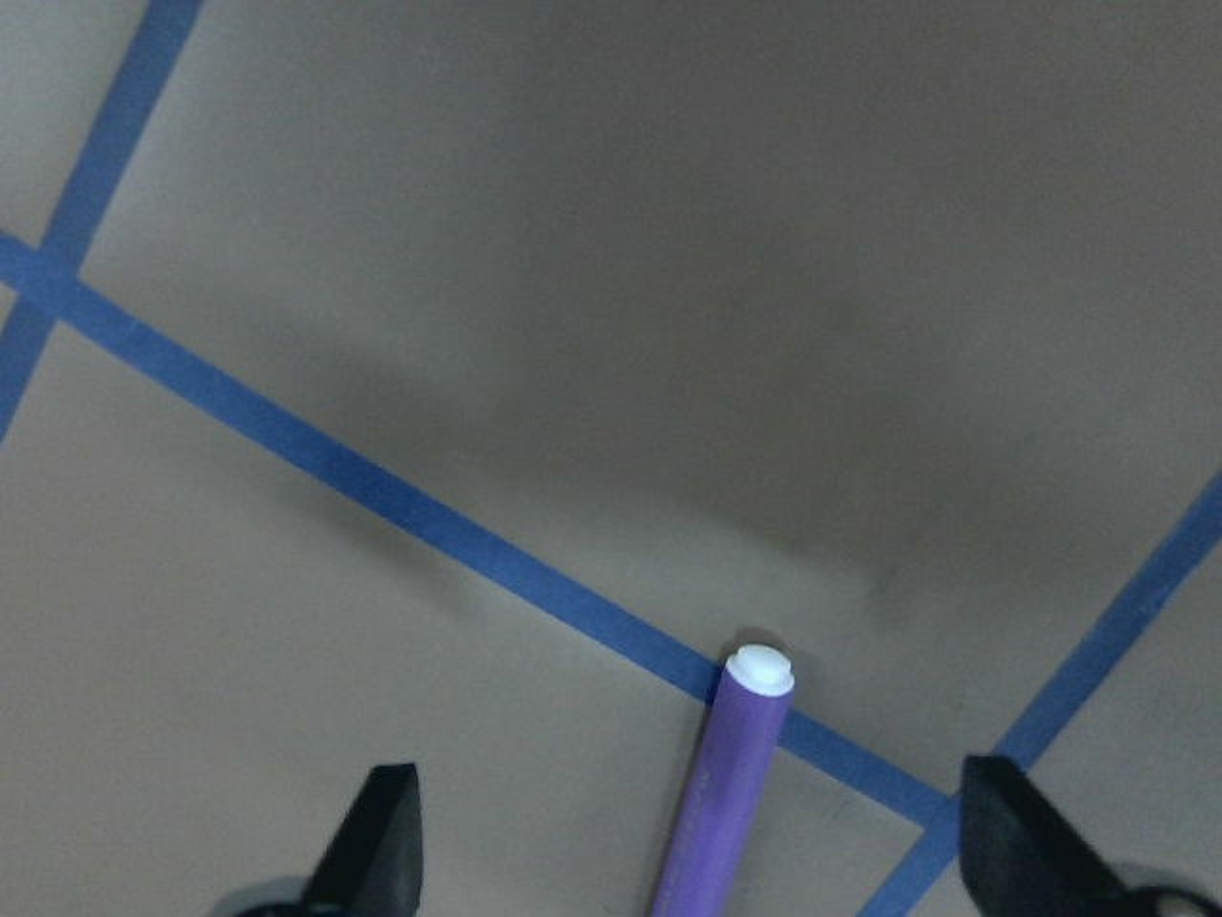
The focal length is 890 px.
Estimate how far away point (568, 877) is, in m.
0.217
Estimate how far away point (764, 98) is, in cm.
17.5
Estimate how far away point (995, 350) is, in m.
0.183
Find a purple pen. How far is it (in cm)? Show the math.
Location: (753, 698)
Opposite edges: (689, 775), (759, 797)
Span in the image = √((759 - 689)² + (797 - 775)²) = 73 px
True span ≈ 1.6 cm
Distance from the camera = focal length × true span / span in the image = 890 × 1.6 / 73 = 19.5 cm
